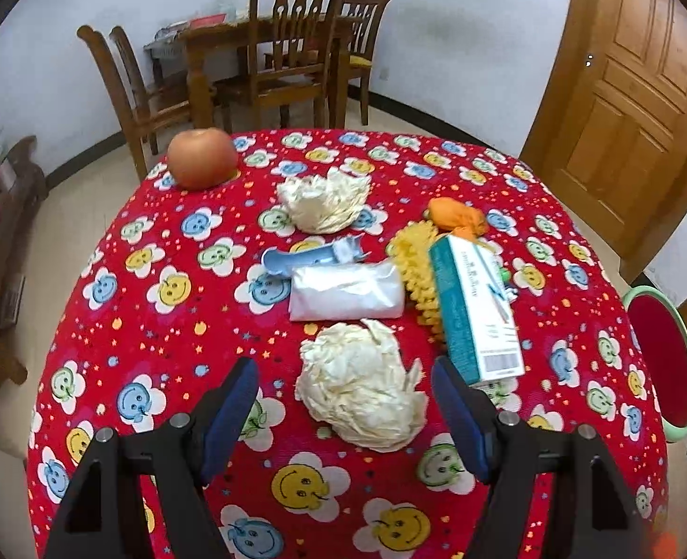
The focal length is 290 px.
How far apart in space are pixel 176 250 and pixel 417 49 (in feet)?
6.554

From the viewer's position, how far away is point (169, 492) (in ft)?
0.141

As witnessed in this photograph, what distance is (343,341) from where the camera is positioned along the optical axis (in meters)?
0.129

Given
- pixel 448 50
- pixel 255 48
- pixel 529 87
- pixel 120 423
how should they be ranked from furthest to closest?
pixel 448 50 → pixel 529 87 → pixel 255 48 → pixel 120 423

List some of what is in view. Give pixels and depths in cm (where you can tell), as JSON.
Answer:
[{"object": "yellow sponge", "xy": [415, 266], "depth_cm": 16.8}, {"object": "red smiley tablecloth", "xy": [153, 331], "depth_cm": 16.6}, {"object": "clear plastic bag", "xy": [346, 291]}, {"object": "crumpled cream paper wad", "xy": [361, 388], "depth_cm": 12.1}, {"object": "teal-and-white box", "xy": [476, 313], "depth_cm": 14.6}, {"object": "apple", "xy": [202, 157], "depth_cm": 24.2}]

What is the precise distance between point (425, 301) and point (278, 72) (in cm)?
113.4

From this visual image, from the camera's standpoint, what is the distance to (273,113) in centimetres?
168.4

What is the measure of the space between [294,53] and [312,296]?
45.15 inches

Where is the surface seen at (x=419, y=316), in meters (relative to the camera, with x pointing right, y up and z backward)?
(0.050, -0.024, -0.186)

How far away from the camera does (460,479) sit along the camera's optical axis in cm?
12.0

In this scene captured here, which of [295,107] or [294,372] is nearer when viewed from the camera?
[294,372]

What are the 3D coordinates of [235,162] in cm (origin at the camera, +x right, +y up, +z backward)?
(-11.6, 12.5, -27.7)

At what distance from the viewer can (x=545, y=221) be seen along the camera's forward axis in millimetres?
280

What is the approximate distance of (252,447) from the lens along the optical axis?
0.130 metres

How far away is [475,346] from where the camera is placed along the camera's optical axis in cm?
13.5

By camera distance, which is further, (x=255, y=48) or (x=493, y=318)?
(x=255, y=48)

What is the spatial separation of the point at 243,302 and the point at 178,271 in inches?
2.58

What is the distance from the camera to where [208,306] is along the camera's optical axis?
182 mm
